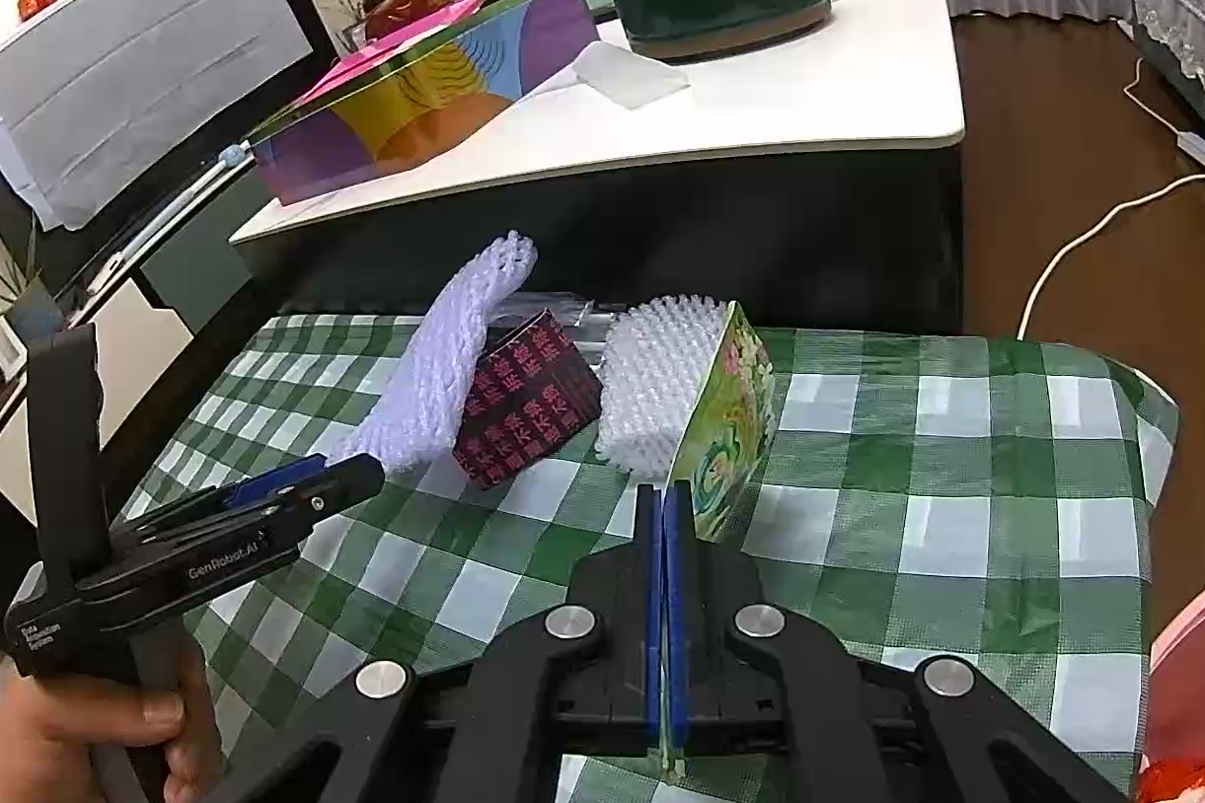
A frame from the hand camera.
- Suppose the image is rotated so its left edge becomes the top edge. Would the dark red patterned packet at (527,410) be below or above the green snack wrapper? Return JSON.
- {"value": "above"}
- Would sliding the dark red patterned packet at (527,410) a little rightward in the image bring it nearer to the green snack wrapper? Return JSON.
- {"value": "yes"}
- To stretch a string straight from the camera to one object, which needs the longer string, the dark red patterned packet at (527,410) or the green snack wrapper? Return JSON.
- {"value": "the dark red patterned packet"}
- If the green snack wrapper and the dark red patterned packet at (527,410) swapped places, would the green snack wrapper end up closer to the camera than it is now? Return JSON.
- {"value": "no"}
